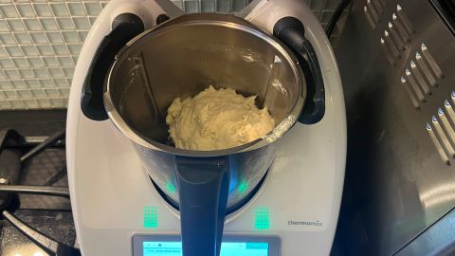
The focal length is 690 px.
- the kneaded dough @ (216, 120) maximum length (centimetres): 11.0
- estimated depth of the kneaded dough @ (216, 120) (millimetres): 707
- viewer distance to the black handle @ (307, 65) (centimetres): 64.6
